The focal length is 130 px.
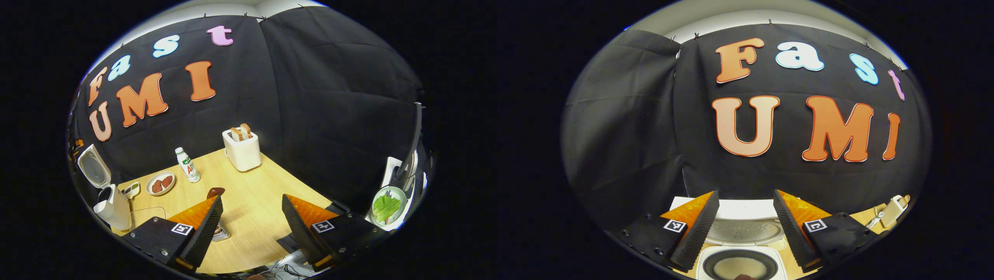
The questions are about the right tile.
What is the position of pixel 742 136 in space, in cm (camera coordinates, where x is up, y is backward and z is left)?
(2.7, -59.6, 1.6)

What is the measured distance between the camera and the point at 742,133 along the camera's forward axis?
594 mm

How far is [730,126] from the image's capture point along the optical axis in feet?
2.00

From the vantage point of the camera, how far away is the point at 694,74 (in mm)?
636

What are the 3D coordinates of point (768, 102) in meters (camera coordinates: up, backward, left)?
(0.197, -0.521, -0.099)

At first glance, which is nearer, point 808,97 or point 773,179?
point 808,97

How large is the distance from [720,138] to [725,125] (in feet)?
0.28

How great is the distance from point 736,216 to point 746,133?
1.534ft

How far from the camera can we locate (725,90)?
59.5 centimetres

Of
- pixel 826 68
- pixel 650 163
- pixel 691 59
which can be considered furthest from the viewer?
pixel 691 59

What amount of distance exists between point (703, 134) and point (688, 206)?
25.43 inches

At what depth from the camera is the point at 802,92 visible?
0.46 metres

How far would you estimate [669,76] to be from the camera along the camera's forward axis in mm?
603

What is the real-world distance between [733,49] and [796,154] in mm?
753

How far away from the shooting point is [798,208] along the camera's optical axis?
0.09 meters

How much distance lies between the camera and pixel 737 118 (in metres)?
0.59

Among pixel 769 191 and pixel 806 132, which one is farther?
pixel 769 191

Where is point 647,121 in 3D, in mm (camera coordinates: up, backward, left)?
(114, -489, 516)

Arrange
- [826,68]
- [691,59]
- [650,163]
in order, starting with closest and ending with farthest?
[826,68] < [650,163] < [691,59]

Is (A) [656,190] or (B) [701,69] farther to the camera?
(B) [701,69]

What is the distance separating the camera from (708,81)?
623 mm

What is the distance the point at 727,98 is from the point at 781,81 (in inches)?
11.22

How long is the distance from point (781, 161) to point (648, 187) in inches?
28.13
